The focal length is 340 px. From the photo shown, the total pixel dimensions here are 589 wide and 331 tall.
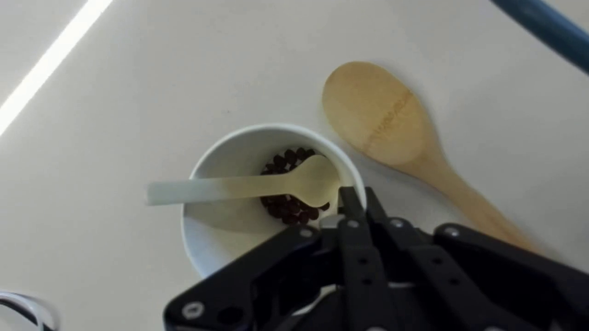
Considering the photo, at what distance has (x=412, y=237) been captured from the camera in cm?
11.8

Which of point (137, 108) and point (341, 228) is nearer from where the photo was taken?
point (341, 228)

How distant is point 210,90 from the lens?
0.26 m

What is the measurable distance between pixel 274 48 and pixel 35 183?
0.810ft

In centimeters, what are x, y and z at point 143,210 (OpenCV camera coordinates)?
(-13.6, 3.8, 30.0)

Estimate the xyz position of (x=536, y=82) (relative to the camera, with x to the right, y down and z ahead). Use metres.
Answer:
(0.169, -0.060, 0.238)

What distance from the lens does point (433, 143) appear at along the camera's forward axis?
253 millimetres

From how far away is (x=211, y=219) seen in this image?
0.20m

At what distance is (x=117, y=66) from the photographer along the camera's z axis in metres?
0.27

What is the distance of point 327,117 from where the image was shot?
0.25m

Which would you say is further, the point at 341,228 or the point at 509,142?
the point at 509,142

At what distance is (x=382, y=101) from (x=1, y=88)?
312 mm

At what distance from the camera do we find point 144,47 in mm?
261

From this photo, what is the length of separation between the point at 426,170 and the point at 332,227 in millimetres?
151

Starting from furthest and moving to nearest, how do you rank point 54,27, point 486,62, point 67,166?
point 67,166 → point 54,27 → point 486,62

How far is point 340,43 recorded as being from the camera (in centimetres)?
24.5

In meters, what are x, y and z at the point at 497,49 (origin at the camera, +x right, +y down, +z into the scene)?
(0.140, -0.082, 0.235)

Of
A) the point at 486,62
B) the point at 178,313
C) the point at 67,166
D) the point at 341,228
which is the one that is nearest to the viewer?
the point at 178,313

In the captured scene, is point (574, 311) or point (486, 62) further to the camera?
point (486, 62)

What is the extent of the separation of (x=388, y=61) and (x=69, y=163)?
279 millimetres

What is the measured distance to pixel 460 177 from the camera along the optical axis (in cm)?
26.0

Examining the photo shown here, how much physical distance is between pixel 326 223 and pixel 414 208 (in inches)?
6.22

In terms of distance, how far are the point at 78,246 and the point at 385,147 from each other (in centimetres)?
29.3
